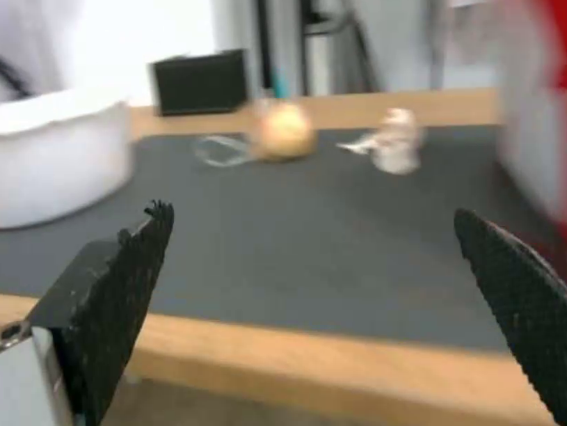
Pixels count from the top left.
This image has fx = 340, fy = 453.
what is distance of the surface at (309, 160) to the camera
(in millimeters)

490

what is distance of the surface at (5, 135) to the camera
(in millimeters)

362

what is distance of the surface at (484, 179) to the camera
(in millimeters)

391

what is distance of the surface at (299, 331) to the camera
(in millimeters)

250

